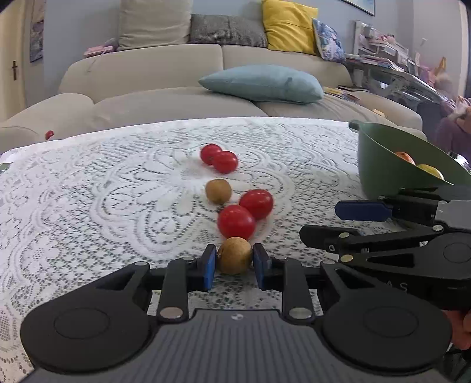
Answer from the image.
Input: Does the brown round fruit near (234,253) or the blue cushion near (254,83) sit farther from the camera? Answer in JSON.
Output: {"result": "blue cushion"}
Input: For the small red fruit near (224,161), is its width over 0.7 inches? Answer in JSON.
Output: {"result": true}
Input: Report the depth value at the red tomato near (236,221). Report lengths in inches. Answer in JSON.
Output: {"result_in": 6.9}
